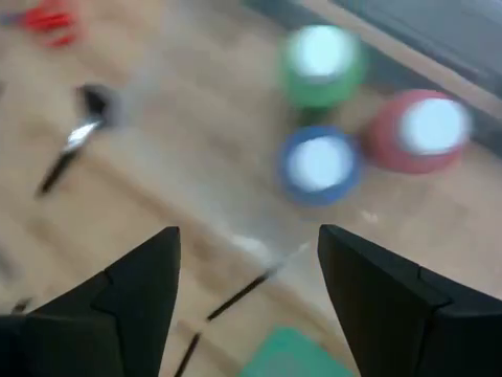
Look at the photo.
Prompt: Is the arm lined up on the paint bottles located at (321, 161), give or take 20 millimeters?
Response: No

